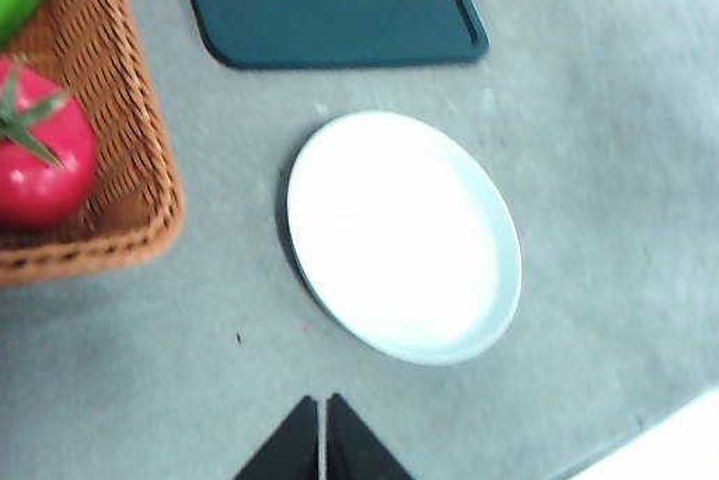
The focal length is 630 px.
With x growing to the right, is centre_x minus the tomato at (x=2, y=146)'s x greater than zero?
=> yes
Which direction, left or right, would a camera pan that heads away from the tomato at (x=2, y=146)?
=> right
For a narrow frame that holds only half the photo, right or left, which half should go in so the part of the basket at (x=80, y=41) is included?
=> left
